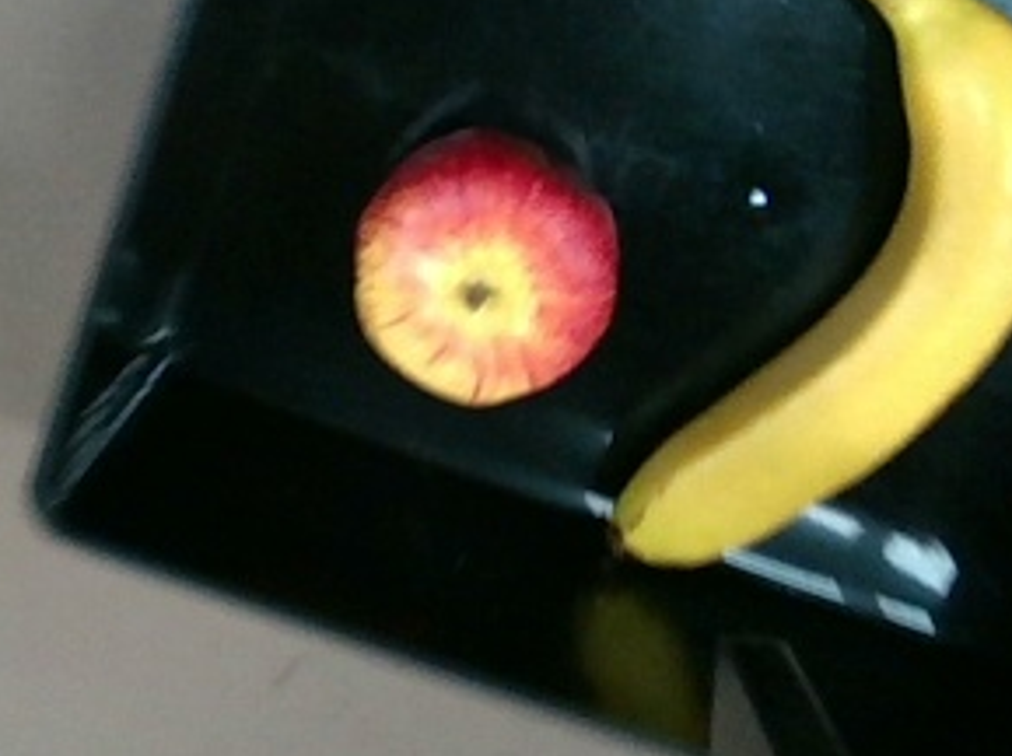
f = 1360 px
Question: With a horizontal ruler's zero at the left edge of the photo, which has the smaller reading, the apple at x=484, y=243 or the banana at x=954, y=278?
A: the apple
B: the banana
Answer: A

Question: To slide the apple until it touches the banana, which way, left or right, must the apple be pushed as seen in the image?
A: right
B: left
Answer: A

